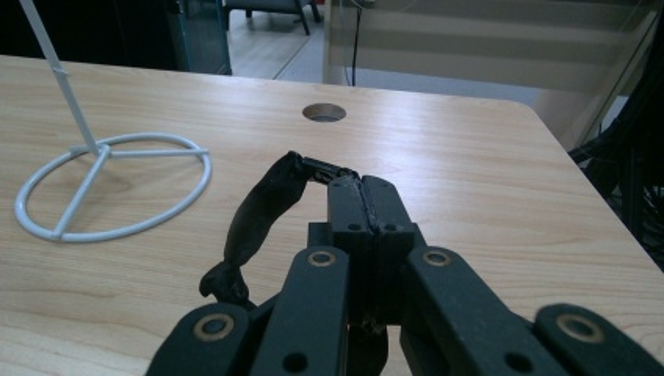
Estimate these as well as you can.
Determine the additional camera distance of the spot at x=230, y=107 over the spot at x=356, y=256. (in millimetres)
304
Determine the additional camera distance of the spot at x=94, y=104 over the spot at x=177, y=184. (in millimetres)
107
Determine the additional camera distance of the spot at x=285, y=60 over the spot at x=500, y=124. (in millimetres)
2079
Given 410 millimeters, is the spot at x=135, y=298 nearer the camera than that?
yes
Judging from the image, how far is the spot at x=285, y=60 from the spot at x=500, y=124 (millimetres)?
2304
